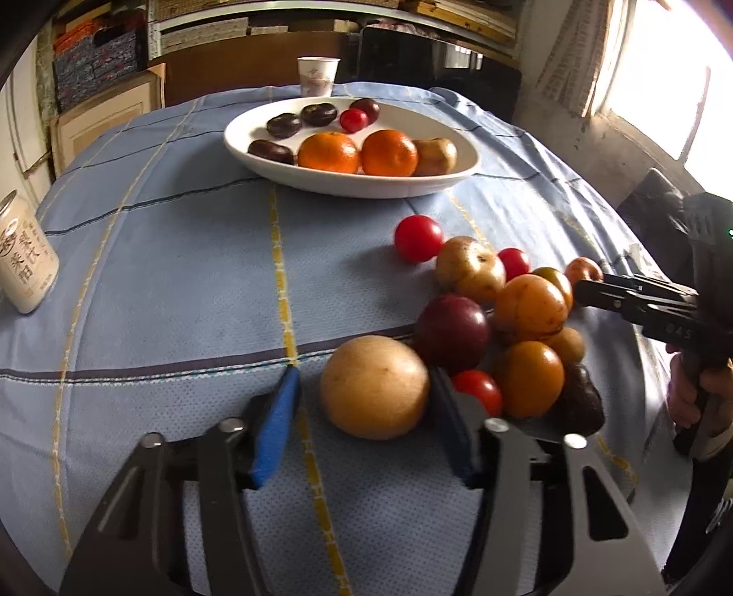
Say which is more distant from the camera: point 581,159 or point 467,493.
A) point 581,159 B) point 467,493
A) point 581,159
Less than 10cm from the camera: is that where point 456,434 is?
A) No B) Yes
B) Yes
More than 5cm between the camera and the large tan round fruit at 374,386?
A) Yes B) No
A) Yes
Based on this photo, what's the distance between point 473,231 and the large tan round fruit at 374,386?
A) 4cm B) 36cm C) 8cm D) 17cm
D) 17cm
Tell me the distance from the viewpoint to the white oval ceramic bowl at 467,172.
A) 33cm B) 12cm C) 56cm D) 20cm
D) 20cm
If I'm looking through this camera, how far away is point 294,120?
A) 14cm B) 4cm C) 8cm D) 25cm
D) 25cm
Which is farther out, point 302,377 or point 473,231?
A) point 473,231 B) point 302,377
A) point 473,231
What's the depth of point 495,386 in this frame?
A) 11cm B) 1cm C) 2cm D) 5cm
A) 11cm
